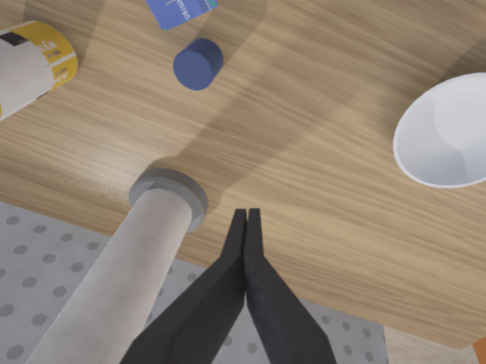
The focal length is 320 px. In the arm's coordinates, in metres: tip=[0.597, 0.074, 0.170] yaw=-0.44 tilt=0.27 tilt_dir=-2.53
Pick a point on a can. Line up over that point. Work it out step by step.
Can: at (1, 77)
Where the gripper would land: (289, 69)
Offset right in the image ≈ -0.192 m
Offset up in the image ≈ 0.016 m, ignoring height (the point only appears below the landing spot because of the viewpoint)
Image right, in the arm's axes = (cos(yaw), sin(yaw)) = (cos(-0.44), sin(-0.44)) = (0.905, -0.426)
Image up, in the arm's axes = (-sin(yaw), cos(yaw)) = (0.426, 0.905)
Move = offset right × image right + offset up × image up = -0.192 × (0.905, -0.426) + 0.016 × (0.426, 0.905) = (-0.167, 0.096) m
New position = tip + move = (0.597, 0.074) + (-0.167, 0.096) = (0.430, 0.170) m
Distance to move = √((-0.167)² + 0.096²) = 0.193 m
Already lined up (within 0.02 m)? 0.193 ≥ 0.02, so no
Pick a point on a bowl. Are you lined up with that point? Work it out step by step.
Bowl: at (466, 130)
Where the gripper would land: (289, 69)
Offset right in the image ≈ 0.160 m
Offset up in the image ≈ -0.049 m
Image right, in the arm's axes = (cos(yaw), sin(yaw)) = (cos(-0.44), sin(-0.44)) = (0.905, -0.426)
Image up, in the arm's axes = (-sin(yaw), cos(yaw)) = (0.426, 0.905)
Move = offset right × image right + offset up × image up = 0.160 × (0.905, -0.426) + (-0.049) × (0.426, 0.905) = (0.124, -0.113) m
New position = tip + move = (0.597, 0.074) + (0.124, -0.113) = (0.721, -0.039) m
Distance to move = √(0.124² + (-0.113)²) = 0.168 m
Lined up (within 0.02 m)? 0.168 ≥ 0.02, so no
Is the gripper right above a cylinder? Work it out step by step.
Cylinder: at (198, 63)
Where the gripper would land: (289, 69)
Offset right in the image ≈ -0.068 m
Offset up in the image ≈ 0.013 m
Image right, in the arm's axes = (cos(yaw), sin(yaw)) = (cos(-0.44), sin(-0.44)) = (0.905, -0.426)
Image up, in the arm's axes = (-sin(yaw), cos(yaw)) = (0.426, 0.905)
Move = offset right × image right + offset up × image up = -0.068 × (0.905, -0.426) + 0.013 × (0.426, 0.905) = (-0.056, 0.041) m
New position = tip + move = (0.597, 0.074) + (-0.056, 0.041) = (0.541, 0.115) m
Distance to move = √((-0.056)² + 0.041²) = 0.069 m
Lined up (within 0.02 m)? 0.069 ≥ 0.02, so no
